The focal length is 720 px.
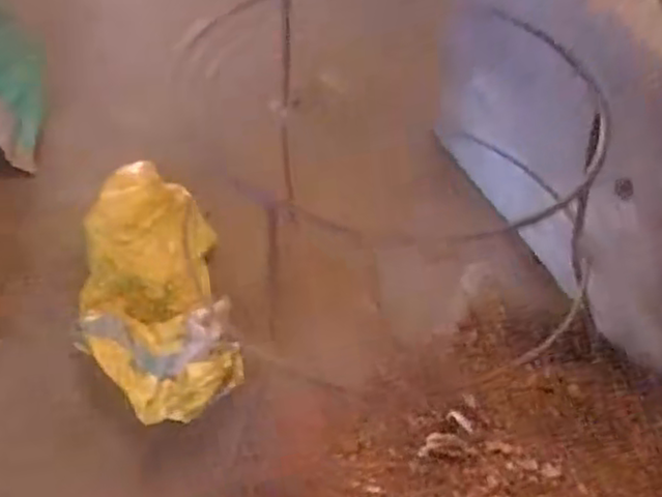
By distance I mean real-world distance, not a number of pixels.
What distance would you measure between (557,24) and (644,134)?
0.791 feet

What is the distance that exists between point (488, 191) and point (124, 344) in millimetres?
768

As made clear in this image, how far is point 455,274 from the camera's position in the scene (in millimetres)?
1499

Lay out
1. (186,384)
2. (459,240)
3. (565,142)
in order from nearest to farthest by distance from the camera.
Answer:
(186,384) → (565,142) → (459,240)

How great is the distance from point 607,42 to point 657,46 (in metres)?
0.083

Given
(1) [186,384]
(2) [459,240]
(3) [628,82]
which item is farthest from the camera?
(2) [459,240]

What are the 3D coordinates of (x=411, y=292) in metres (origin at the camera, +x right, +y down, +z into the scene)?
(0.174, 0.095, 1.540)

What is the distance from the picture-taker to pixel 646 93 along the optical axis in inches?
46.63

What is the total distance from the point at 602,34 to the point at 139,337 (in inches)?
35.86

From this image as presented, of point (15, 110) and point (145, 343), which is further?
point (15, 110)

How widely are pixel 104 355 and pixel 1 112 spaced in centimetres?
63.4

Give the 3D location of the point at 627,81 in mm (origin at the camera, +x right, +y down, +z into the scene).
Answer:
(494, -279, 1196)

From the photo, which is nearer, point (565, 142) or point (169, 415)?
point (169, 415)

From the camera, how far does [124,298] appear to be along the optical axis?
1316 millimetres

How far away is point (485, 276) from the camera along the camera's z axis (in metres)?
1.466

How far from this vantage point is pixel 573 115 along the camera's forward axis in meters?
1.310

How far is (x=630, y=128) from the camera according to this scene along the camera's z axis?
1213mm

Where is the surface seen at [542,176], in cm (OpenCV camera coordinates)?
(41.1, -14.0, 139.5)

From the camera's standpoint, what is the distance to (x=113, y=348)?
1204mm

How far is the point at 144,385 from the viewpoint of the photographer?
1091 mm

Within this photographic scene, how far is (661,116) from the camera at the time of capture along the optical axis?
46.62 inches

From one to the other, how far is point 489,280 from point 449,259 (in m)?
0.096

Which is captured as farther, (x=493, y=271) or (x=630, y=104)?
(x=493, y=271)
